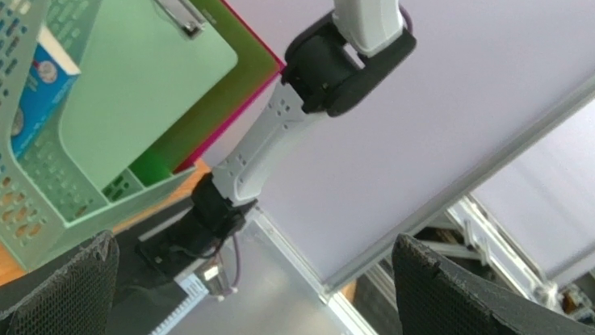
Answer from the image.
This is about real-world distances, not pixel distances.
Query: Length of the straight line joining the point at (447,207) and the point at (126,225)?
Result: ~23.1 inches
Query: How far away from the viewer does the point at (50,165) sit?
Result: ~24.5 inches
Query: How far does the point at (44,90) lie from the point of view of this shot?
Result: ~20.9 inches
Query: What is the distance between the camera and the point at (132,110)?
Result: ~25.0 inches
